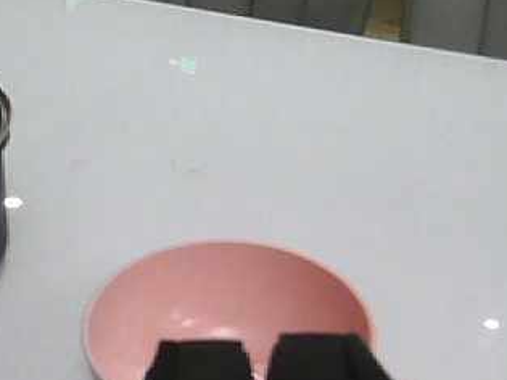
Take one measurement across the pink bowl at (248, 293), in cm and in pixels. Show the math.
True span ≈ 13.4 cm
Opposite edges: (84, 340), (356, 295)
Apparent span = √((356 − 84)² + (340 − 295)²) = 276 px
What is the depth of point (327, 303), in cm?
41.5
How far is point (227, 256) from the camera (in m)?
0.431
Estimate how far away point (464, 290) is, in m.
0.501
